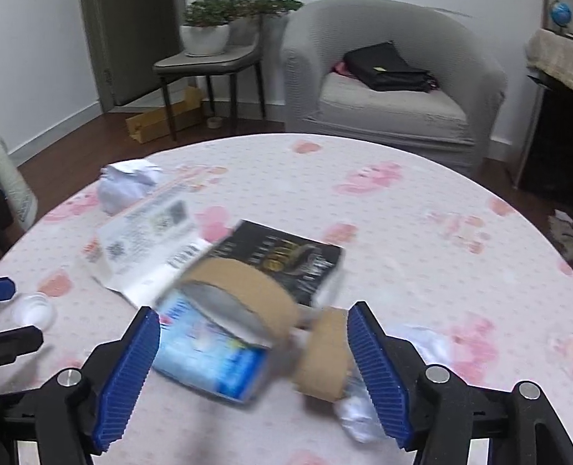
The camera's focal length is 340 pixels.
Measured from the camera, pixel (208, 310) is 0.172 metres away.
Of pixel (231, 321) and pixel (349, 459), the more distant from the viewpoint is pixel (231, 321).
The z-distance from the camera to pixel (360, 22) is 1.191 metres.
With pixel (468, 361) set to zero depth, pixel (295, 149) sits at 0.196 metres.
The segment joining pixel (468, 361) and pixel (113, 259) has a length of 0.219 metres.
